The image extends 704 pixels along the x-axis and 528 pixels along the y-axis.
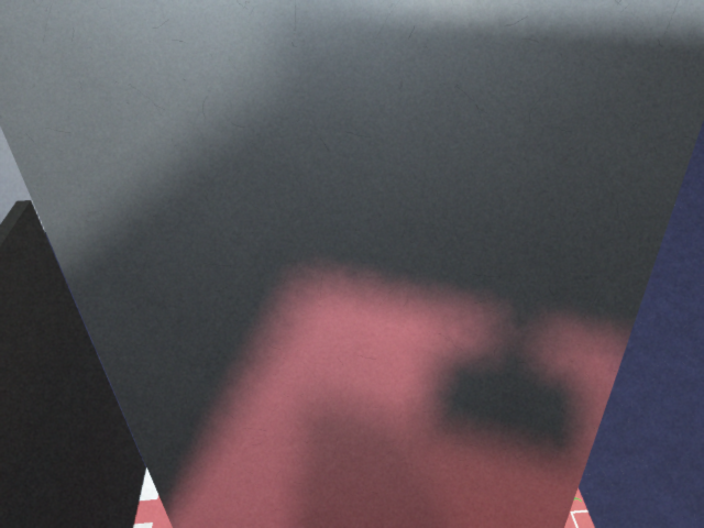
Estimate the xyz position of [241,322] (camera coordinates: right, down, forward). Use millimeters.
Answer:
(-65, 34, 350)

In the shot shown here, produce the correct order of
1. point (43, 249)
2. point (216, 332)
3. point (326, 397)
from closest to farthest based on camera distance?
point (216, 332), point (326, 397), point (43, 249)

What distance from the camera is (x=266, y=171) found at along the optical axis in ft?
0.936

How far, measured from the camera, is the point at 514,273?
0.306 m

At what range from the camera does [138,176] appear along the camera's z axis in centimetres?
29.6

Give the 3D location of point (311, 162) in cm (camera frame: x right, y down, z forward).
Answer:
(-1.9, -4.8, 28.0)

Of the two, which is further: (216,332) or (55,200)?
(216,332)

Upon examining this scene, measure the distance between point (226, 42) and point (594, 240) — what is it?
0.628 feet

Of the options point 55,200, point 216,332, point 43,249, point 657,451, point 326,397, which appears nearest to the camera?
point 55,200

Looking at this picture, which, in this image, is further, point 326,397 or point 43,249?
point 43,249

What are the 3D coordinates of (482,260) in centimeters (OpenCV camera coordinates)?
(6.6, -0.2, 30.3)

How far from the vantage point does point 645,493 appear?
5.517 ft

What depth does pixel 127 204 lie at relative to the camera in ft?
1.007

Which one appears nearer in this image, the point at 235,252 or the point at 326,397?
the point at 235,252

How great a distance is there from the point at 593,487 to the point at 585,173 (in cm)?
168.9

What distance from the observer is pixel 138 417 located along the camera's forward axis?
1.379 ft

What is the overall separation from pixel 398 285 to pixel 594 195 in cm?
10.6

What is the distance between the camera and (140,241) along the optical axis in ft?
1.054

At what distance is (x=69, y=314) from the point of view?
947mm

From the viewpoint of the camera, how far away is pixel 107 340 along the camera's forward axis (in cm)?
37.4

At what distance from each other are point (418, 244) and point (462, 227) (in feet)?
0.079

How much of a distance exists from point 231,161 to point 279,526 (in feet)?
1.099

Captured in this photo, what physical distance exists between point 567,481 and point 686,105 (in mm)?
269
